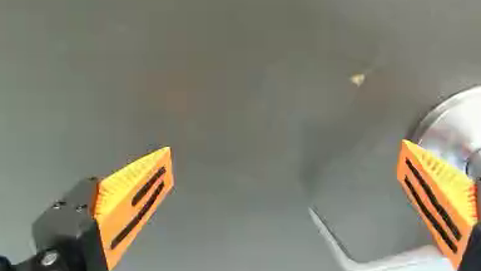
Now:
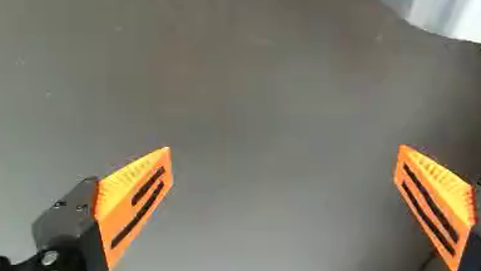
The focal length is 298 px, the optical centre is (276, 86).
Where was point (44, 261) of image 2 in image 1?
on the gripper
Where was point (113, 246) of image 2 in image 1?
on the gripper
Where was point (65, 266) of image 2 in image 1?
on the gripper
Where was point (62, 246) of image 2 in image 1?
on the gripper
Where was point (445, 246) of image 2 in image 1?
on the gripper
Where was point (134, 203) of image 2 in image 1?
on the gripper
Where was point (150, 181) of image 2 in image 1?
on the gripper
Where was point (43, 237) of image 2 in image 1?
on the gripper
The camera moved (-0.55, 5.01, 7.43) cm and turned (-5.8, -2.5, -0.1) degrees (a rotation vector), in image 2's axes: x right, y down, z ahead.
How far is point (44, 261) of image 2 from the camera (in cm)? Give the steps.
Match in image 1: it moves with the camera, so can't triangulate
Estimated depth: about 9.9 cm
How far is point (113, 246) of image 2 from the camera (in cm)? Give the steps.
Match in image 1: it moves with the camera, so can't triangulate
Estimated depth: about 12.6 cm
